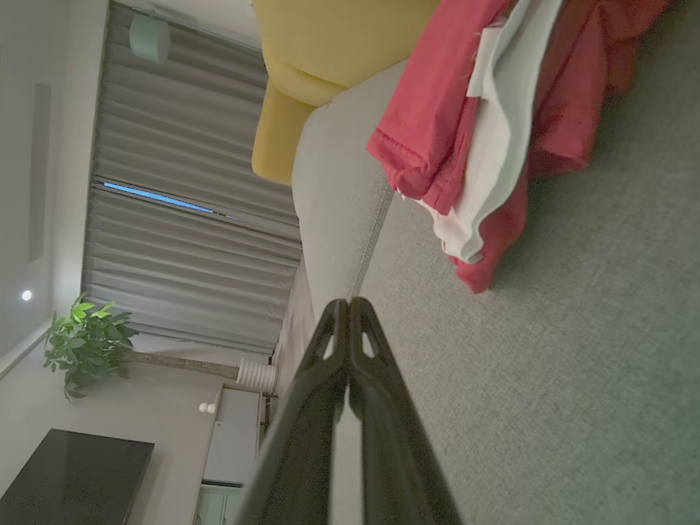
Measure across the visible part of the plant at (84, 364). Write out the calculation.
True size ~ 71.9 cm
Endpoints: (76, 397), (98, 310)
Size in pixels = sqrt((98 - 76)**2 + (397 - 310)**2) = 90 px
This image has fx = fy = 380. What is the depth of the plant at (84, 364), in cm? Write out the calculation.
Depth = focal length * true size / size in pixels = 380 * 71.9 / 90 = 303.6 cm
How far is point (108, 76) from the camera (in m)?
3.091
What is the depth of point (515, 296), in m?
0.179
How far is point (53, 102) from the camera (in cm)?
295.8
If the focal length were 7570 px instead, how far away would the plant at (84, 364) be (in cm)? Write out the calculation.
Depth = focal length * true size / size in pixels = 7570 * 71.9 / 90 = 6047.6 cm
